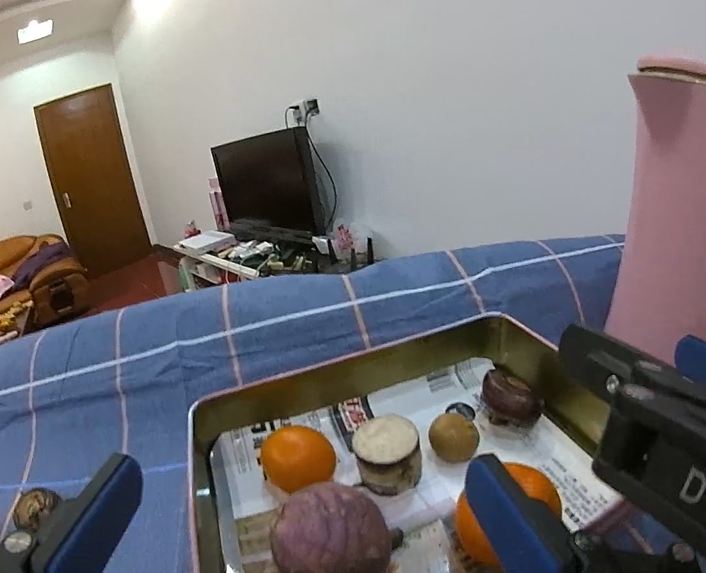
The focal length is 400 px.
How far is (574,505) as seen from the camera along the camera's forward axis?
0.149 m

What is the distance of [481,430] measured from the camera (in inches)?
8.35

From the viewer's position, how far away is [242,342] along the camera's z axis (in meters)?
0.260

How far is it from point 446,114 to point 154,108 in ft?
9.144

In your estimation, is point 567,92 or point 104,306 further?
point 104,306

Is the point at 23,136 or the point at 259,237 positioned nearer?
the point at 259,237

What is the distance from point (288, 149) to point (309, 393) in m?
1.417

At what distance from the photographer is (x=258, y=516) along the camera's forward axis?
16.9 centimetres

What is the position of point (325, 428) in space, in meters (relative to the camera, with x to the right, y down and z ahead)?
(-0.016, 0.083, 0.220)

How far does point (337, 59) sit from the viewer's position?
1334 mm

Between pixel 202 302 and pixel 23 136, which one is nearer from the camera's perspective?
pixel 202 302

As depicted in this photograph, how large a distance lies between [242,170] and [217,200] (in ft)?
1.727

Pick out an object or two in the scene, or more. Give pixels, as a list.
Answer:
- tin (211, 555)

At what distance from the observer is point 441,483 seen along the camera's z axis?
180 mm

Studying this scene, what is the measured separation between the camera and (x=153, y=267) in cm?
360.9

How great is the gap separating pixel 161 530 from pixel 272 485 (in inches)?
2.65

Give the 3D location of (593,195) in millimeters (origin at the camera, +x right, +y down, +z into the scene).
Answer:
(629, -257, 871)

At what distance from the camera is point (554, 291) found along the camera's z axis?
0.946ft
